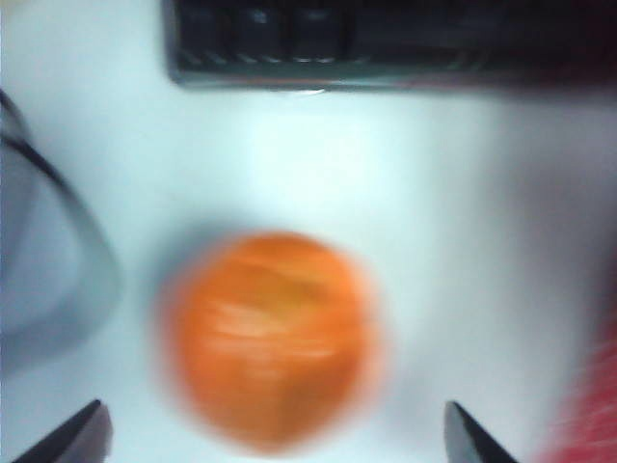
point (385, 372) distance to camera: 20.6 centimeters
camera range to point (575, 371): 21.6 centimeters
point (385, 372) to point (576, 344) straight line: 9.8 centimeters
